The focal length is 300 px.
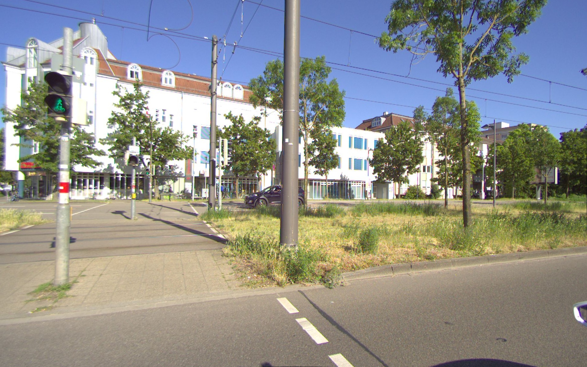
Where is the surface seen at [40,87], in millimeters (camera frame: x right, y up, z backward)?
(-3201, 1181, -3769)

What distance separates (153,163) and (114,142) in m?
5.29

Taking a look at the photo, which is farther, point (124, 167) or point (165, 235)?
point (124, 167)

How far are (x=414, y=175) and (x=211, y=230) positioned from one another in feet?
183

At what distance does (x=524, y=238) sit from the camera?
7182 millimetres

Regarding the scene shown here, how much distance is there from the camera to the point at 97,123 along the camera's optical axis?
1360 inches

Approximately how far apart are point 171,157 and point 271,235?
2811cm

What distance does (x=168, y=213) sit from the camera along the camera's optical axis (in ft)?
50.3

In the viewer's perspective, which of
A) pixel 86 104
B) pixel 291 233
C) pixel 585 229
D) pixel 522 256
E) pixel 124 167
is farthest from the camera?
pixel 124 167

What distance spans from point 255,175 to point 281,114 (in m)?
40.7

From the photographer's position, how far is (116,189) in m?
36.5

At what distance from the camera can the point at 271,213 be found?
13.7 metres

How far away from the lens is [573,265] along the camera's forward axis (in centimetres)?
596

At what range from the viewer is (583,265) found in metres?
6.04

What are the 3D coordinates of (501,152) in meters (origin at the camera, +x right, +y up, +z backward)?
(30.54, 4.74, -44.71)

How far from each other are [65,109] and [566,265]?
9060 millimetres

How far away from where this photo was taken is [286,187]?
17.5ft

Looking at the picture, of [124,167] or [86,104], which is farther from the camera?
[124,167]

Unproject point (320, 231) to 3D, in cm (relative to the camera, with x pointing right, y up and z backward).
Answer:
(68, -122, -828)

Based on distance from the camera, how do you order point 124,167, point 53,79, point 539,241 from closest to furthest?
1. point 53,79
2. point 539,241
3. point 124,167

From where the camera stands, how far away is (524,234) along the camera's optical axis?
7.25 meters

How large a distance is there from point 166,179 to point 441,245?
38.5m

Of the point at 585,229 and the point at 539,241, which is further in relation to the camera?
the point at 585,229
